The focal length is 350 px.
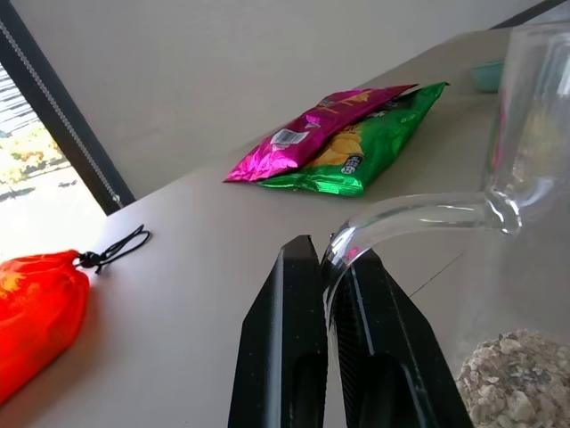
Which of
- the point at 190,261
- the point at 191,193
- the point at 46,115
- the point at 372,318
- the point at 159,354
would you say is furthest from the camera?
the point at 46,115

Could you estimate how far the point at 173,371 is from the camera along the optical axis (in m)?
0.212

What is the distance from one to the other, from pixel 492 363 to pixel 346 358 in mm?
87

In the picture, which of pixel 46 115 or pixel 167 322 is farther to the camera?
pixel 46 115

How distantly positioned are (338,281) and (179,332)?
19.5 cm

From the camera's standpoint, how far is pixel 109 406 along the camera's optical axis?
206mm

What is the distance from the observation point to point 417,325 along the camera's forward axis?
65 millimetres

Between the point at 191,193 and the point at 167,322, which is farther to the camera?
the point at 191,193

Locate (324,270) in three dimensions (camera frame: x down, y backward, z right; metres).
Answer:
(0.012, -0.080, 0.009)

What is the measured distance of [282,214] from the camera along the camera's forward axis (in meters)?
0.328

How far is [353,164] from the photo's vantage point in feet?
0.996

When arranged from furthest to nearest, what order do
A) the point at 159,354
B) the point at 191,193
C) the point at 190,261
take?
the point at 191,193
the point at 190,261
the point at 159,354

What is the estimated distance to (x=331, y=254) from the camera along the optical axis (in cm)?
8.1

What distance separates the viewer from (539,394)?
11.4 centimetres

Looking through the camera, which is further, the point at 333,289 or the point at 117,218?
the point at 117,218

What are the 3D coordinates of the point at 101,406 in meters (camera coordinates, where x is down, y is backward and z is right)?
(0.114, -0.209, -0.110)

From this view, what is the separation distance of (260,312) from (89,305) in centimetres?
29.9

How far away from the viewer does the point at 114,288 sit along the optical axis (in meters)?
0.321

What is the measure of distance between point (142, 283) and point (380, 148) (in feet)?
0.800

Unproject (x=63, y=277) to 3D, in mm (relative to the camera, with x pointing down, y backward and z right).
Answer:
(49, -275, -175)

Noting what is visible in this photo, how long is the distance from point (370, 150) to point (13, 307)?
297mm

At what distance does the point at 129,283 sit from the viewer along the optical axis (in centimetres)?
32.0

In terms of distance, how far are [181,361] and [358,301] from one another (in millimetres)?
183
